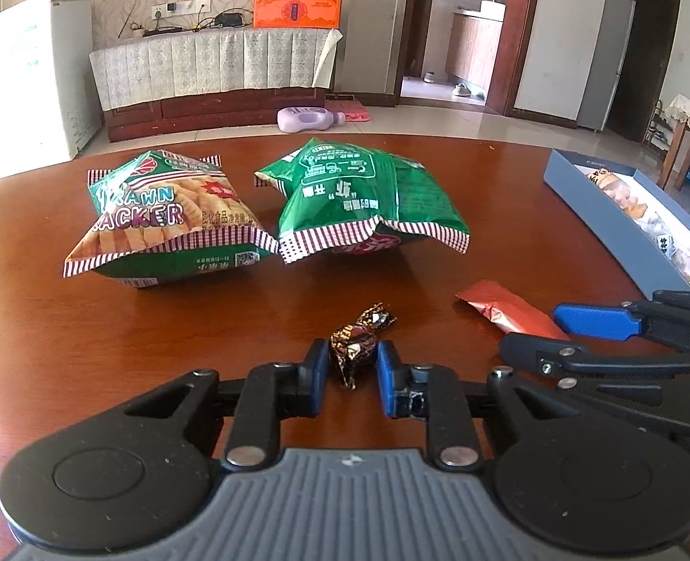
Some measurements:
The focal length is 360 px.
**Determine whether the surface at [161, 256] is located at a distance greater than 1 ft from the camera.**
Nope.

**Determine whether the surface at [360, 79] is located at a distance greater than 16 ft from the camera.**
Nope.

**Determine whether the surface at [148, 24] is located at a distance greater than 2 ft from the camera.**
Yep.

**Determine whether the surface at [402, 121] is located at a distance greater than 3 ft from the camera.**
Yep.

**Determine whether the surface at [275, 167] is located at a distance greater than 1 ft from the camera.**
Nope.

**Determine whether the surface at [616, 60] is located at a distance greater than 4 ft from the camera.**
Yep.

